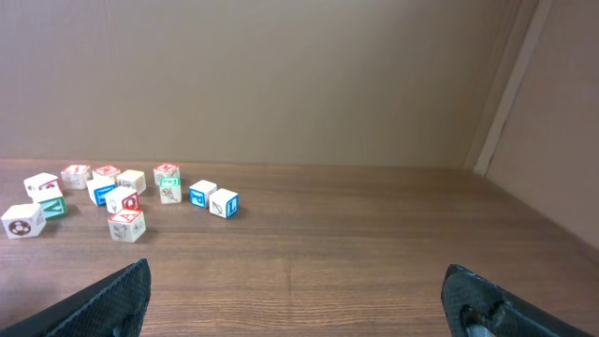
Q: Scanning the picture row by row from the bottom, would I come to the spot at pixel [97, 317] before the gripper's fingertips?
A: Yes.
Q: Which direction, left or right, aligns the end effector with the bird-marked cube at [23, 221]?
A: Left.
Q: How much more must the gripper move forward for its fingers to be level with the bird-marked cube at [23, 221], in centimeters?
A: Approx. 23.2 centimeters.
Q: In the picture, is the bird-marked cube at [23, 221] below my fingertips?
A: No.
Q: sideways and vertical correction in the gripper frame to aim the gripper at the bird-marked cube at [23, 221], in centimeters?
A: Left by 33.5 centimeters, then down by 14.1 centimeters.
